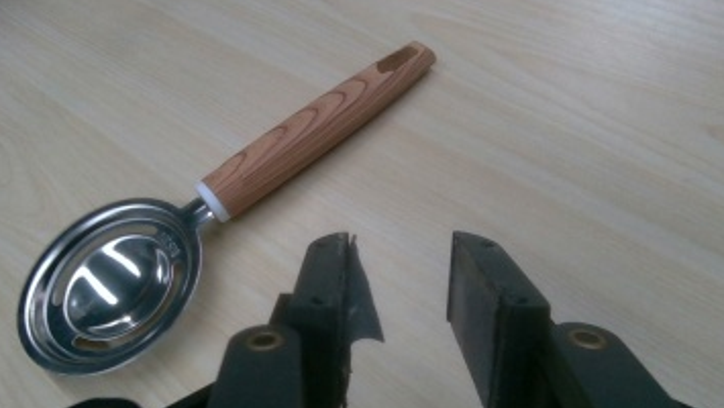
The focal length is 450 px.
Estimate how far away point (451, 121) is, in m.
0.200
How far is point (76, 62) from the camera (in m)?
0.257
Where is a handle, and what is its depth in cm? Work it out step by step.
Position in the image: (284, 151)
Opposite edges: (305, 109), (332, 145)
Apparent size = √((332 - 305)² + (145 - 109)²) = 45 px
Real size ≈ 1.9 cm
Distance from the camera = focal length · real size / apparent size = 450 · 1.9 / 45 = 19.0 cm
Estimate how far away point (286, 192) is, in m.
0.196
